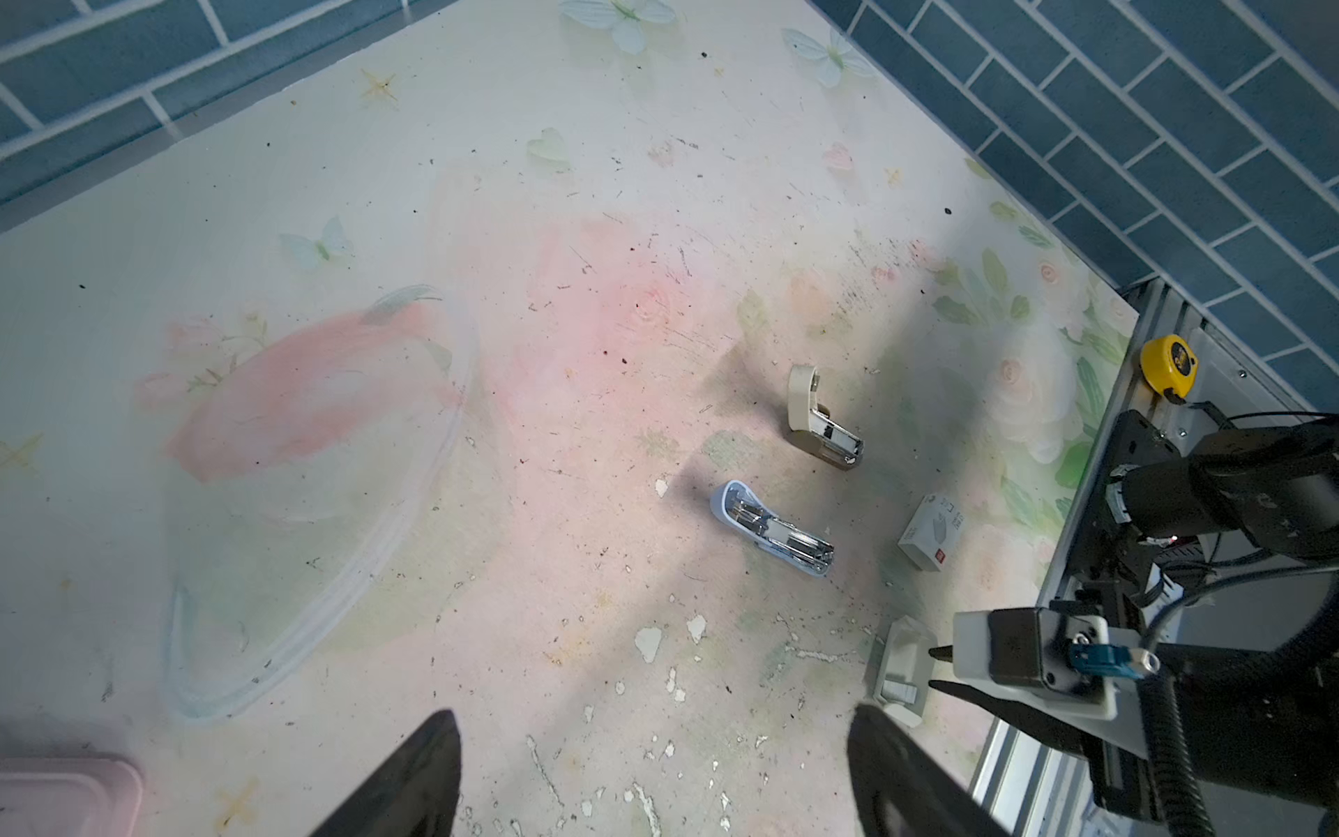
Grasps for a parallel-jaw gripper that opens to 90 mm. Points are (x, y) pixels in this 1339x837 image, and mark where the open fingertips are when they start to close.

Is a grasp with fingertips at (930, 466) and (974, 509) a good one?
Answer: No

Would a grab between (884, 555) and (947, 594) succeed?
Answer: No

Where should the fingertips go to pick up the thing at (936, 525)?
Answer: [[888, 511], [962, 555]]

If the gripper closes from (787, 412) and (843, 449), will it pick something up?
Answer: No

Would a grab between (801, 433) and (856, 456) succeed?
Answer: No

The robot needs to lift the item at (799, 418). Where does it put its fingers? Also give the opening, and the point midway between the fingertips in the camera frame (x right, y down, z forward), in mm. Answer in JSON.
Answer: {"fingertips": [[808, 454], [824, 409]], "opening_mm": 41, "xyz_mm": [130, -17, 374]}

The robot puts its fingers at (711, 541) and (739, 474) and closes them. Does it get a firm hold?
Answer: Yes

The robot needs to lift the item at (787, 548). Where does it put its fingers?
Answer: [[752, 554], [772, 499]]

